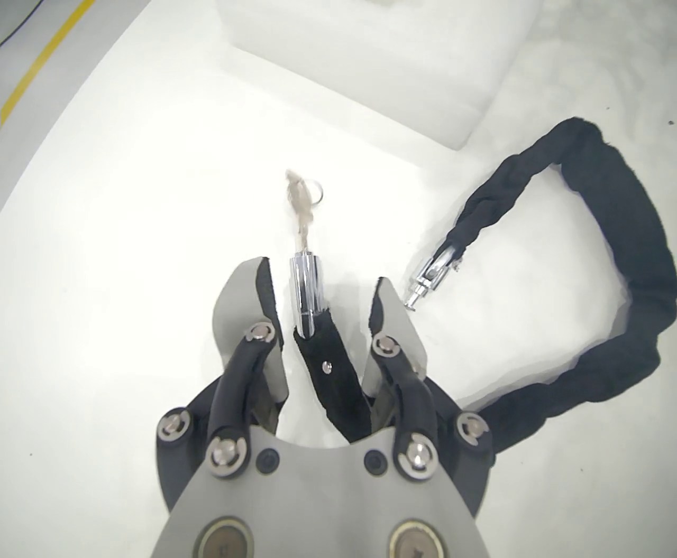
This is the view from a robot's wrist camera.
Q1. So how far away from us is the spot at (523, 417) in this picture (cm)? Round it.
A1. It's roughly 13 cm from the lens.

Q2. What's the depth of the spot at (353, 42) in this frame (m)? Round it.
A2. Its depth is about 0.15 m.

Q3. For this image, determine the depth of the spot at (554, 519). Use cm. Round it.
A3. That's 14 cm.

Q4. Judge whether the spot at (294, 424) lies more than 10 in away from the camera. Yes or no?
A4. no

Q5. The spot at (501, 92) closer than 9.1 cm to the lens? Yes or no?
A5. no

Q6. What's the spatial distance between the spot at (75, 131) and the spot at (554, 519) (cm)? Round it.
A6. They're about 44 cm apart.

